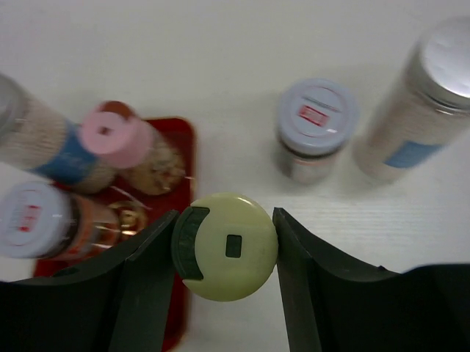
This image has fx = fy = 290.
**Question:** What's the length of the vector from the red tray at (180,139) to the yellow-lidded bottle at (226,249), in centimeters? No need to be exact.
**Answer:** 23 cm

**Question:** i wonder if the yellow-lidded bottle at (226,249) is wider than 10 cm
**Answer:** nope

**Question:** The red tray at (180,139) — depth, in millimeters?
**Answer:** 335 mm

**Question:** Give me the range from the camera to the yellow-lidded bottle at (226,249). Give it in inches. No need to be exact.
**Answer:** 5 in

